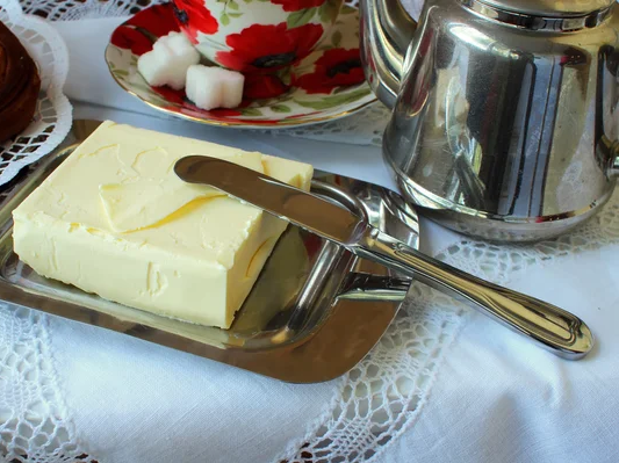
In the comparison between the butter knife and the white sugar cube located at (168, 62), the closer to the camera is the butter knife.
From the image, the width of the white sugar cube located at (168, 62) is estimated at 1 in.
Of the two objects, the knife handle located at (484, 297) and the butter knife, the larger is the butter knife.
